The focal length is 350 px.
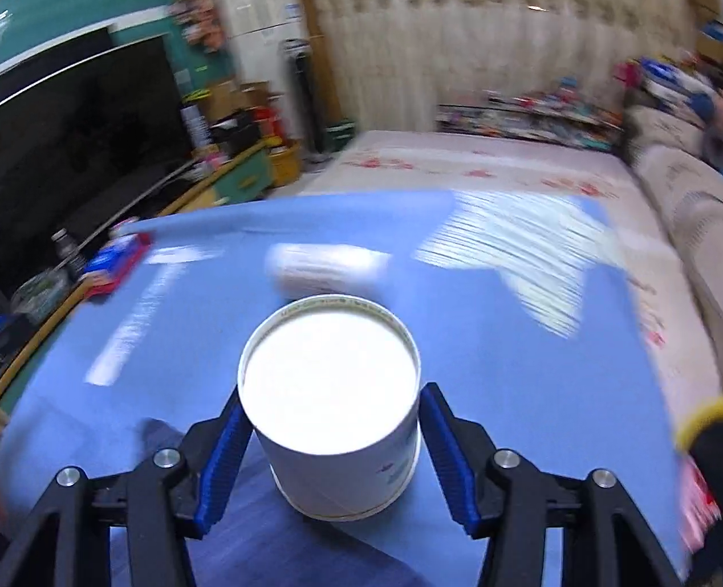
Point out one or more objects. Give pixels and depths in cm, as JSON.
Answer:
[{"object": "blue cloth", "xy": [538, 386], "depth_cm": 20.5}, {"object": "white paper cup", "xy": [331, 403], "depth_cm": 9.2}]

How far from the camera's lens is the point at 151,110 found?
146.9cm

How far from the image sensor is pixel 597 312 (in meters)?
0.23

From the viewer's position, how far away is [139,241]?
41.6cm

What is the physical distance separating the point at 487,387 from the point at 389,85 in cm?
275.4

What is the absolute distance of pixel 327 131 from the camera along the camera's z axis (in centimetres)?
234.9

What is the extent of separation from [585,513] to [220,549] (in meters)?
0.19

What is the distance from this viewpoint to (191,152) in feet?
5.84

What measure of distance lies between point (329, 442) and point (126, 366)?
0.28 metres

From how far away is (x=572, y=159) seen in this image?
5.497ft

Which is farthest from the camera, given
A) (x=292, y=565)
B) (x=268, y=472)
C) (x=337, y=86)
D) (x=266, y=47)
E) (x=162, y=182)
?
(x=337, y=86)

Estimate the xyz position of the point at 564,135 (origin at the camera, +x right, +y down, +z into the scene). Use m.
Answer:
(1.330, -1.023, 1.823)

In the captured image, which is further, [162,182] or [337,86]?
[337,86]

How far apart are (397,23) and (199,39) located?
140.2 centimetres

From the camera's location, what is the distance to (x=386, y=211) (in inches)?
13.77

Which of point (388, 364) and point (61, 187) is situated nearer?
point (388, 364)

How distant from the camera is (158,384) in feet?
0.81

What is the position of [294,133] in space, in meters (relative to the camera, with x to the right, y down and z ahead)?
(-0.464, -1.158, 2.302)
